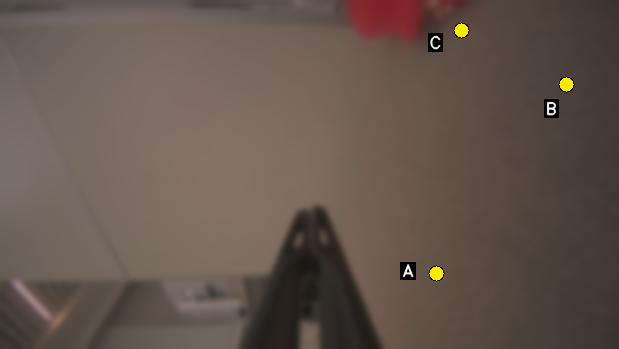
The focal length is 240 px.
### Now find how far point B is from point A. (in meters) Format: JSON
{"value_m": 0.161}

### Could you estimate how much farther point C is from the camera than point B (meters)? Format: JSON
{"value_m": 0.067}

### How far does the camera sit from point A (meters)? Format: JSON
{"value_m": 0.212}

